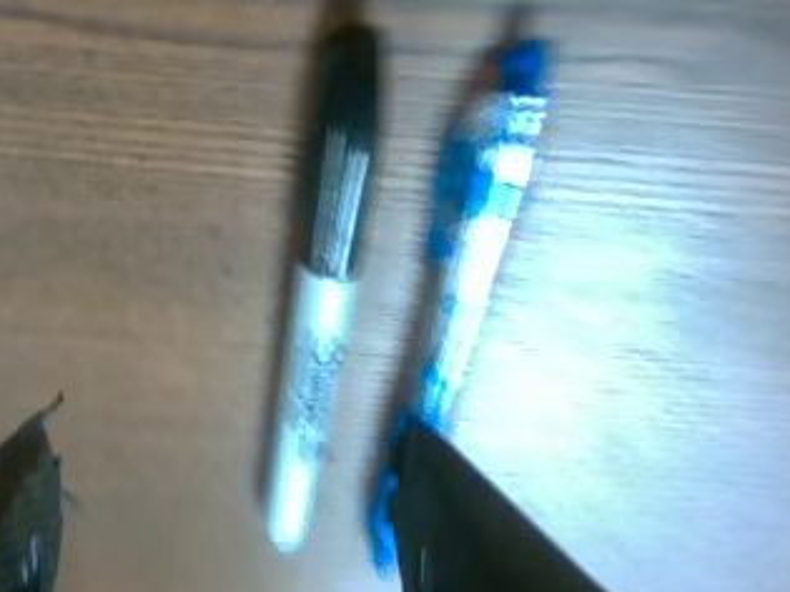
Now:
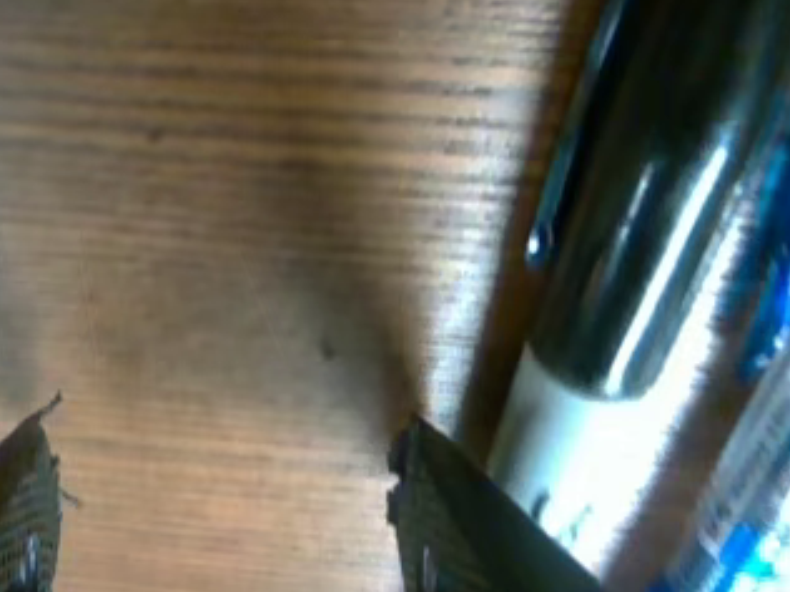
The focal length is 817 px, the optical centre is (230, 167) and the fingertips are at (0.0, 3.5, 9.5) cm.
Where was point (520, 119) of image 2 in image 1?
[283, 152]
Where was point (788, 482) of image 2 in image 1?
[449, 332]
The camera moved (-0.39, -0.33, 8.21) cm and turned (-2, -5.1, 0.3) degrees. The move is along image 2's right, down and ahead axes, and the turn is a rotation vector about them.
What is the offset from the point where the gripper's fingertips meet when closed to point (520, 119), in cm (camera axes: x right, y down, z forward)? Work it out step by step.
In image 1: (283, 152)
Lens distortion: small
With the camera's turn undone = (283, 152) rotated by (2, 5.1, -0.3) degrees = (357, 123)
Shift in x = 357 - 520 = -163 px
Pixels from centre = 357 - 230 = 127 px
Depth = (focal length · move right - pixels from centre · move ahead) / shift = (817 · (-0.39) - 127 · 8.21) / (-163) = (-318.63 - 1042.67) / (-163) = -1361.3 / (-163) = 8.4 cm
Right of the camera = (x - centre x) · depth / focal length = (520 - 230) · 8.4 / 817 = 3.0 cm
Down from the camera = (y - centre y) · depth / focal length = (119 - 167) · 8.4 / 817 = -0.5 cm
From the fingertips = (right, down, depth) - fingertips = (3.0, -0.5, 8.4) - (0.0, 3.5, 9.5) = (3.0, -4.0, -1.1) cm
Would closing now pinch that exact spot? no
